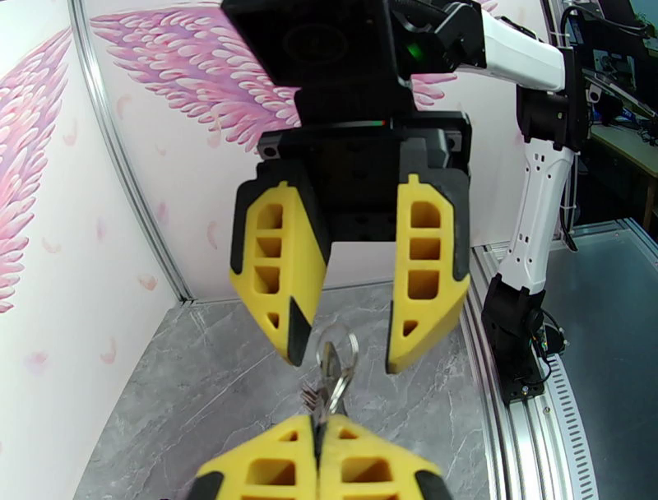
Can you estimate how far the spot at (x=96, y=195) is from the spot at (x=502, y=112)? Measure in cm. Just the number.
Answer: 91.4
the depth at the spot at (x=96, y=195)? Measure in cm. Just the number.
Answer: 67.2
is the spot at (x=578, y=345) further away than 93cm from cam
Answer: no
